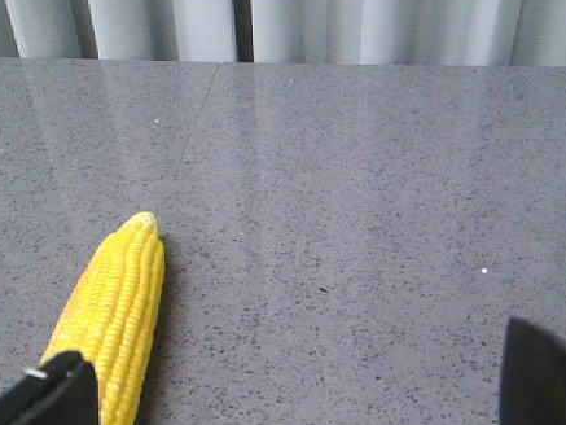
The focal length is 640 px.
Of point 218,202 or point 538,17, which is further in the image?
point 538,17

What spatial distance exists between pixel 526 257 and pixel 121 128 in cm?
35.9

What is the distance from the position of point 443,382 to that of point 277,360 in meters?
0.090

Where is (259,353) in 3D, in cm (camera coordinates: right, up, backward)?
(-1.3, -7.9, -35.9)

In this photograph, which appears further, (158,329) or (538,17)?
(538,17)

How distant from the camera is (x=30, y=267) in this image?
0.420 metres

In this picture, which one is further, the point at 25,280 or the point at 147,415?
the point at 25,280

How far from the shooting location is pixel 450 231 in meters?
0.446

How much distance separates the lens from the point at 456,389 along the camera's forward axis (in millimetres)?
336

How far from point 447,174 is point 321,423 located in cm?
25.5

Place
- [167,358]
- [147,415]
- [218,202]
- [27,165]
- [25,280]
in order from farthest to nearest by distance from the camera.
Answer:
[27,165]
[218,202]
[25,280]
[167,358]
[147,415]

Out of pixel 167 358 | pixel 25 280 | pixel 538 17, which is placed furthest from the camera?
pixel 538 17

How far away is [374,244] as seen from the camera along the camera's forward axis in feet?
1.430

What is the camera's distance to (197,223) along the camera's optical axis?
45.9cm

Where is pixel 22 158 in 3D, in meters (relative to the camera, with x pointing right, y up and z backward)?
(-0.216, 0.045, -0.536)

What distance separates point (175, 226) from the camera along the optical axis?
45.6cm

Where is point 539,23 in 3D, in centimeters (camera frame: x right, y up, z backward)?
(26.8, 19.7, -66.9)

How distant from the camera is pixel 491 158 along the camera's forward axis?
1.722 feet

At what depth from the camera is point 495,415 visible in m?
0.322

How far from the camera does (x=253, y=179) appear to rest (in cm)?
50.5

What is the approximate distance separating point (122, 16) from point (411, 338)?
50.1cm

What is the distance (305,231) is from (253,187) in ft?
0.228

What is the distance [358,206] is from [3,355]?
254mm
